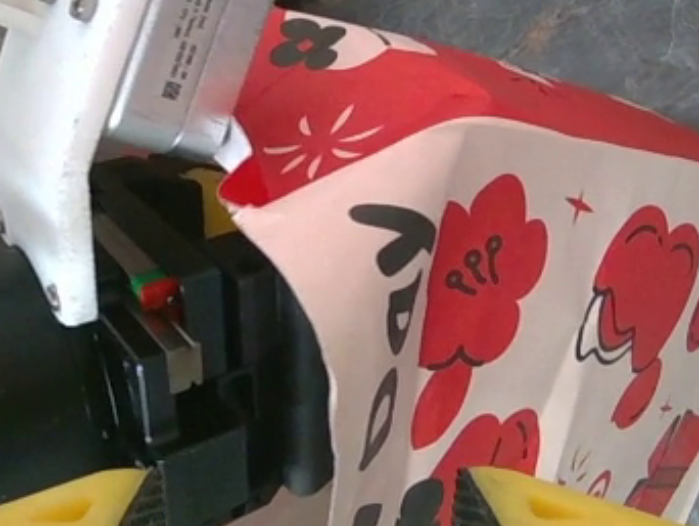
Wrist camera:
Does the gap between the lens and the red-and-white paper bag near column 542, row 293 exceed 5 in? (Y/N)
Y
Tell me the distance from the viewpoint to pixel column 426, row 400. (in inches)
about 6.2 in
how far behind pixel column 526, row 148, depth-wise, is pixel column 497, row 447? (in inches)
about 1.1 in
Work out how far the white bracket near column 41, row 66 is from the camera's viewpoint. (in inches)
about 5.8 in
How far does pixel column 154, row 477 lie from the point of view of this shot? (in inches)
about 3.5 in
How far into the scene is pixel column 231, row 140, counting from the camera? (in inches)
about 6.0 in
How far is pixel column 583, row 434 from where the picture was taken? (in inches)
about 8.3 in
